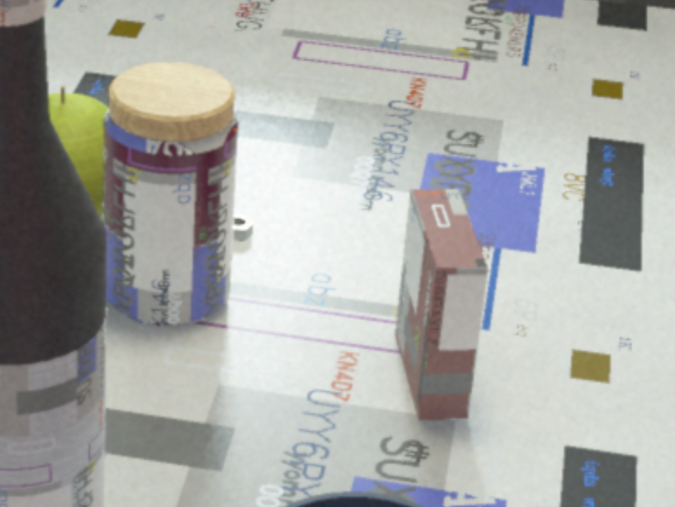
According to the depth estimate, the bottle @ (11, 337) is 72.3 cm from the camera.
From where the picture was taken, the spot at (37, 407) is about 74.3 cm away.
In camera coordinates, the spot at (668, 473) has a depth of 95.0 cm.
